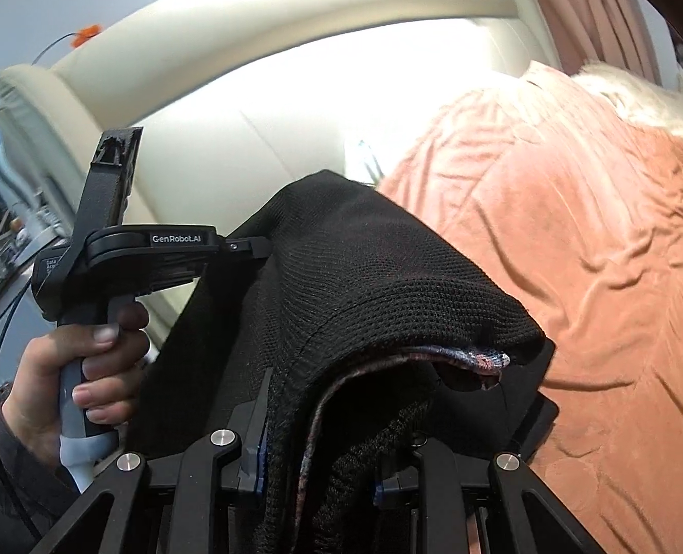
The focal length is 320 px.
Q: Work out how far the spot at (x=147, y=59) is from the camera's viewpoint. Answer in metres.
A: 0.410 metres
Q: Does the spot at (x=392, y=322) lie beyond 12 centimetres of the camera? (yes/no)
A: No
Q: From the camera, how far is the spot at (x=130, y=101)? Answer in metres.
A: 0.435 metres
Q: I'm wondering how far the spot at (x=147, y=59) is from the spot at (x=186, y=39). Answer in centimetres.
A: 7.8 centimetres
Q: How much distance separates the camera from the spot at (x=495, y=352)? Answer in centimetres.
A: 7.8 centimetres
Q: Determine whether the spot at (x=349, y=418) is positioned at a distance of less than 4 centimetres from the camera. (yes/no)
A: No
